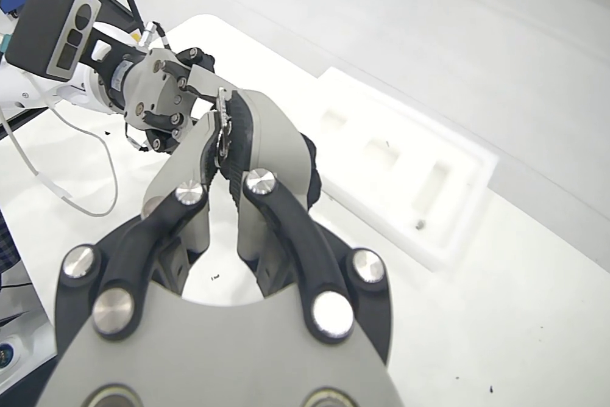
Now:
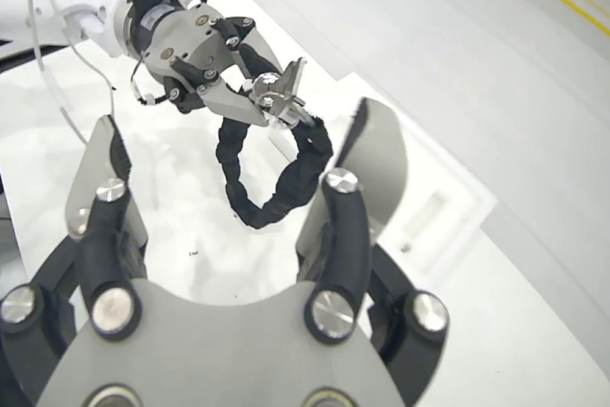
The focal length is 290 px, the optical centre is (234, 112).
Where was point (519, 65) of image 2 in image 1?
[496, 22]
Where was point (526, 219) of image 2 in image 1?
[541, 169]
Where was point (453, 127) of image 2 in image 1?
[447, 96]
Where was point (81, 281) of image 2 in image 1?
on the gripper
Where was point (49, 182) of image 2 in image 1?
[62, 237]
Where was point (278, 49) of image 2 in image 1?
[256, 61]
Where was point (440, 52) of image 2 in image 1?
[416, 27]
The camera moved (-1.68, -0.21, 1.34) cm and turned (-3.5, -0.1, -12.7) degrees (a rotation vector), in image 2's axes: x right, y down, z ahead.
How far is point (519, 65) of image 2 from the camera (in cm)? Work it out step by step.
Match in image 1: (496, 22)
Lens distortion: too large to triangulate
Depth ≈ 153.4 cm
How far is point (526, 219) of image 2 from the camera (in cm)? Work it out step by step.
Match in image 1: (541, 169)
Lens distortion: too large to triangulate
Depth ≈ 104.9 cm
